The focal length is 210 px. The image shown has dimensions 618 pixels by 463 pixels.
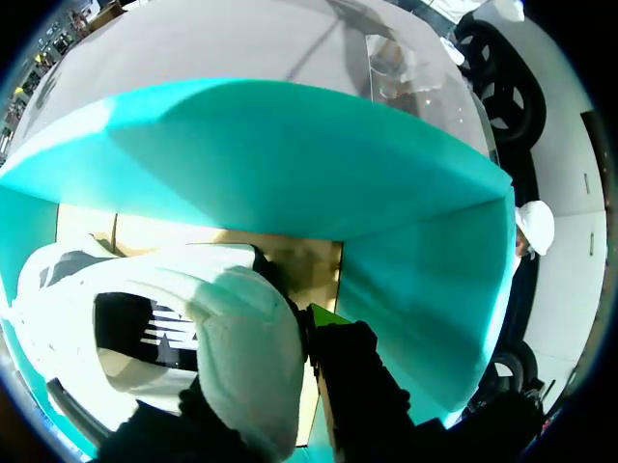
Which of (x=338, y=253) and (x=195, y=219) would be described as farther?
(x=338, y=253)

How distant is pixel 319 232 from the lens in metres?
0.131

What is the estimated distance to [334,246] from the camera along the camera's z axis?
0.164m

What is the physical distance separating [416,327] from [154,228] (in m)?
0.193

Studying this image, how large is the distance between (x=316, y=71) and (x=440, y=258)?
226mm

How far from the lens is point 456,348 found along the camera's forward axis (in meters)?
0.044

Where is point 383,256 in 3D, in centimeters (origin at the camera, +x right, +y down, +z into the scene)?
(4.3, 1.3, 10.2)

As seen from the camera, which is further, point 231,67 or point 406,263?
point 231,67

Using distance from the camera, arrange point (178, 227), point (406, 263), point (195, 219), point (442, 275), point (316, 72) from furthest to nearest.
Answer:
1. point (316, 72)
2. point (178, 227)
3. point (195, 219)
4. point (406, 263)
5. point (442, 275)

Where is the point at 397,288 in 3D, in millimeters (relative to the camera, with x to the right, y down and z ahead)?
(44, 27, 85)

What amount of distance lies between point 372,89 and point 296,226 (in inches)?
7.88

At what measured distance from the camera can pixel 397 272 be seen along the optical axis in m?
0.087

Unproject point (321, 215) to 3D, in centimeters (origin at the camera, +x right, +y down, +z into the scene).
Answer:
(0.8, -0.7, 8.6)

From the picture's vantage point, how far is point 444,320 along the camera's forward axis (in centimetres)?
5.3

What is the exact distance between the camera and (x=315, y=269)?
6.35 inches

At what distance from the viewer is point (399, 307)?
0.266 feet

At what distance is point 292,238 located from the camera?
15.9 centimetres

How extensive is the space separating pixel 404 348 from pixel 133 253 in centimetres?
21.0

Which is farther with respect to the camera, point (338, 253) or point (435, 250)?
point (338, 253)

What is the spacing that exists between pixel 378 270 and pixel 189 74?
271 mm

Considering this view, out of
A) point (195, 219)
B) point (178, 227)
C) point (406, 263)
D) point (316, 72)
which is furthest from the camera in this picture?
point (316, 72)

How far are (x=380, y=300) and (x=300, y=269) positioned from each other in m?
0.075

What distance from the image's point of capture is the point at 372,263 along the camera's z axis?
0.372 ft
